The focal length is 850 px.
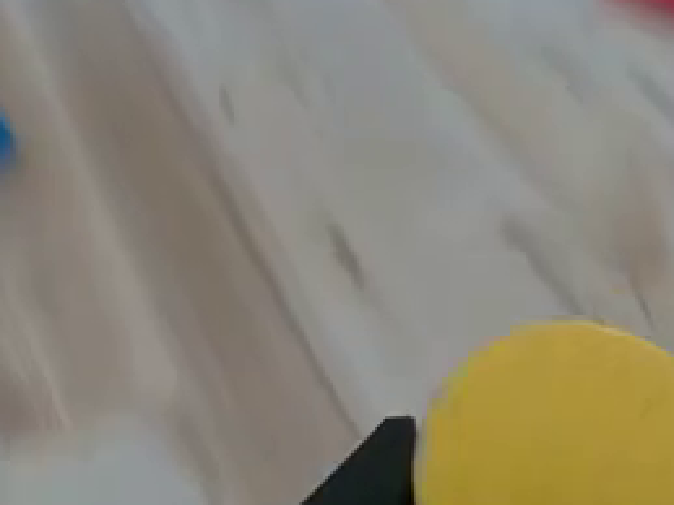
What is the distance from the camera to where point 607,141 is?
324mm

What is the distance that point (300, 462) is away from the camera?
213 millimetres

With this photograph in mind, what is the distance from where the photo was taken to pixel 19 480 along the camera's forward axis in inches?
8.03

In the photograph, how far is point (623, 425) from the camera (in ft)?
0.257

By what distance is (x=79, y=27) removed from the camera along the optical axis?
32.8 cm

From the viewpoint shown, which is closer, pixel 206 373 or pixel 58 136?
pixel 206 373

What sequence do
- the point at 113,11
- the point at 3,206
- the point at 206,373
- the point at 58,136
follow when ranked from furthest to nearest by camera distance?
the point at 113,11
the point at 58,136
the point at 3,206
the point at 206,373

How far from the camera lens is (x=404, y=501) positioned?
83 millimetres

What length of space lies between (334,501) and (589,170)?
0.253 metres

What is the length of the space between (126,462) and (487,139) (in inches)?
6.99

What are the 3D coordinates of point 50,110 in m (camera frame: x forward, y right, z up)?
(0.294, -0.093, 0.046)

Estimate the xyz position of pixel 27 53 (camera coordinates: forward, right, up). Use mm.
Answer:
(314, -107, 69)

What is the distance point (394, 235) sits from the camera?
0.274 meters

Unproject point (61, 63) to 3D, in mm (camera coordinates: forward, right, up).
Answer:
(312, -95, 65)

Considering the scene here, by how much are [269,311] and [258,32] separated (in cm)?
14.0

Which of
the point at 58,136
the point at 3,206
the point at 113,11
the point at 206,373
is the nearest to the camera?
the point at 206,373

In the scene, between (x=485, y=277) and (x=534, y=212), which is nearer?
(x=485, y=277)

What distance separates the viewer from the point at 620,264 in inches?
10.91

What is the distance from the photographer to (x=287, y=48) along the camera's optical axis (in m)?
0.337

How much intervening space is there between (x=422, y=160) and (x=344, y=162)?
0.094ft

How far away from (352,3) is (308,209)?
0.128 meters

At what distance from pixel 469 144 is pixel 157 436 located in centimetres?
15.9

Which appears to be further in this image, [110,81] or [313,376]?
[110,81]
